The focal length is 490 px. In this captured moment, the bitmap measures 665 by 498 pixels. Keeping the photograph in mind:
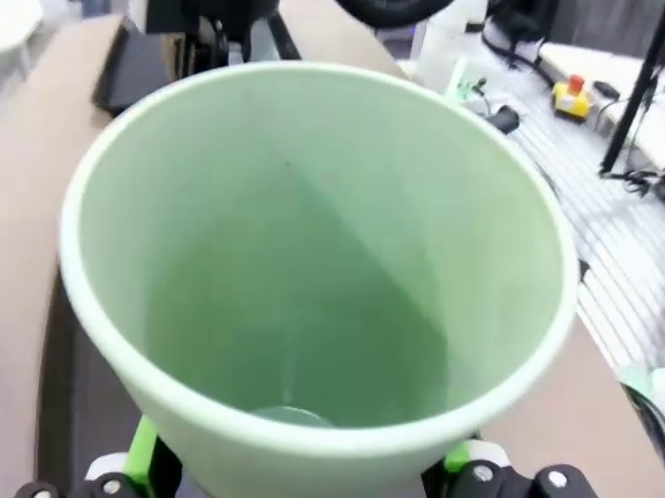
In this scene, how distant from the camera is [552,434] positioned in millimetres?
324

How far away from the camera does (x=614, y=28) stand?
304.6 centimetres

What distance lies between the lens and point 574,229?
28.41 inches

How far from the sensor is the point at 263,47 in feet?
2.42

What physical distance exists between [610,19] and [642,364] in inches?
140.28

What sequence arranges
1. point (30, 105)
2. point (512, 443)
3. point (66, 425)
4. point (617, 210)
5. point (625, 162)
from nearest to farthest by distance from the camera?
point (66, 425) < point (512, 443) < point (30, 105) < point (617, 210) < point (625, 162)

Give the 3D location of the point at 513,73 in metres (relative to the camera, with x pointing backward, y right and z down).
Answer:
(-1.140, 0.462, -0.453)

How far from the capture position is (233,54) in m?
0.26

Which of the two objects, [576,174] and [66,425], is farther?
[576,174]

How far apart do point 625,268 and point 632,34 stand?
345.7cm

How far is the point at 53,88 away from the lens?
2.058 feet

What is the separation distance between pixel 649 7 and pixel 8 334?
4072 millimetres

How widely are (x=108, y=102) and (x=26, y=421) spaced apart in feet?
1.43

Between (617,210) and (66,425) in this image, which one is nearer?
(66,425)

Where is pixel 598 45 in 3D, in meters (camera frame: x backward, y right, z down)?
(-3.146, 2.033, -1.583)

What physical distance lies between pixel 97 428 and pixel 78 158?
0.34 m

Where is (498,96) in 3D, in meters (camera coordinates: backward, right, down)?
(-0.957, 0.349, -0.324)

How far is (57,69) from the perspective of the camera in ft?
2.21

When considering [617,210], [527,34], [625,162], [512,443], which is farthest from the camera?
[527,34]

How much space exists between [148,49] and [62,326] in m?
0.56

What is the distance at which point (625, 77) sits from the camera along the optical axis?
109.7cm

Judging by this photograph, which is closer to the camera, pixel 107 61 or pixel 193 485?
pixel 193 485

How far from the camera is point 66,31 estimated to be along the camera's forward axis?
2.620 ft
